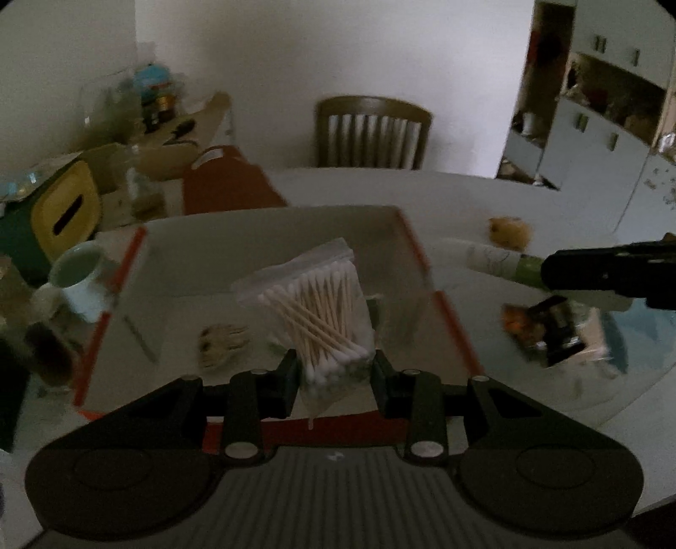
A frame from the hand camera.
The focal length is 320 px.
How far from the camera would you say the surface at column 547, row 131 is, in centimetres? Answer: 213.6 cm.
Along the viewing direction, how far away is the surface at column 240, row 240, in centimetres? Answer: 31.7 cm.
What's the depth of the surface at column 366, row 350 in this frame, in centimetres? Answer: 13.0 cm.
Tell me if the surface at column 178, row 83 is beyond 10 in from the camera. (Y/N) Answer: Y.
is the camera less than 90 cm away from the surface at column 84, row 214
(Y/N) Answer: Y.
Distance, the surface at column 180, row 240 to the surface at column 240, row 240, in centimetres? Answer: 6.5 cm.
